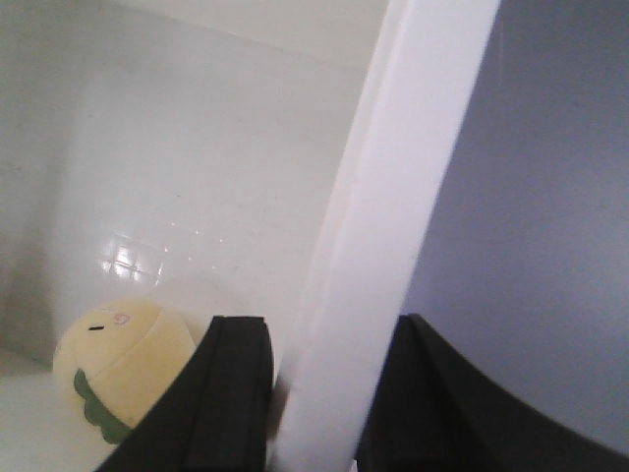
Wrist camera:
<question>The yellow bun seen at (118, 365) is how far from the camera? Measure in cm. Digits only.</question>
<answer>25.8</answer>
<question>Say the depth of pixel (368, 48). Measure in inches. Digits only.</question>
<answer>11.4</answer>
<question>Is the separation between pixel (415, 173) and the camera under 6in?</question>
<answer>Yes.</answer>
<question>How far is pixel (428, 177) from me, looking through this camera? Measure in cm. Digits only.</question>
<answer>7.9</answer>
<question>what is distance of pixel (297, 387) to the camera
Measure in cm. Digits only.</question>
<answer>8.1</answer>
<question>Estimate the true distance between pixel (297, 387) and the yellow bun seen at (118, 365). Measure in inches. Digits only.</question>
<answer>8.2</answer>
